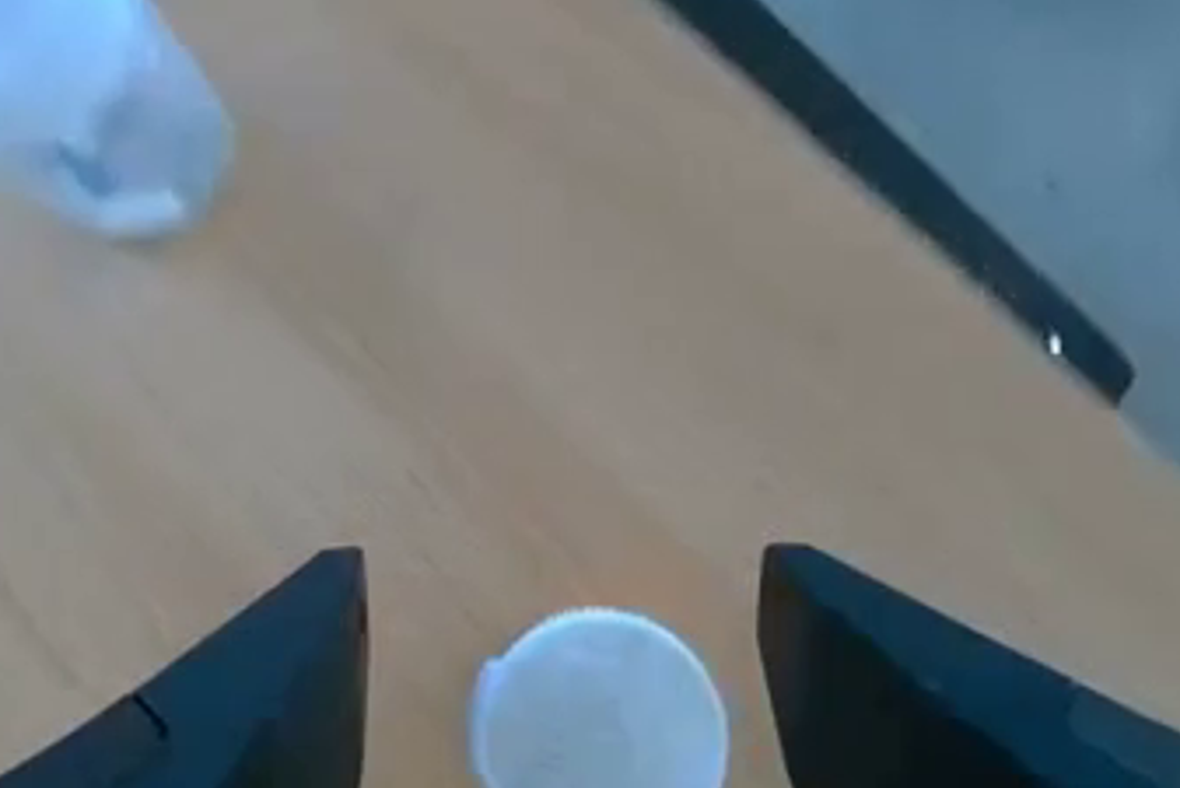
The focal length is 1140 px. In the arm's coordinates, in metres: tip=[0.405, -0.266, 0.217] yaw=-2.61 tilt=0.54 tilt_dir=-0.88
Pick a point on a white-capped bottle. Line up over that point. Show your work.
White-capped bottle: at (600, 737)
Where the gripper would land: (590, 596)
Offset right in the image ≈ 0.002 m
Offset up in the image ≈ -0.021 m
Image right, in the arm's axes = (cos(yaw), sin(yaw)) = (cos(-2.61), sin(-2.61)) = (-0.862, -0.507)
Image up, in the arm's axes = (-sin(yaw), cos(yaw)) = (0.507, -0.862)
Move = offset right × image right + offset up × image up = 0.002 × (-0.862, -0.507) + (-0.021) × (0.507, -0.862) = (-0.012, 0.017) m
Goal = tip + move = (0.405, -0.266) + (-0.012, 0.017) = (0.393, -0.249) m
Length of the move = √((-0.012)² + 0.017²) = 0.021 m
Lined up before the move (within 0.02 m)? 0.021 ≥ 0.02, so no
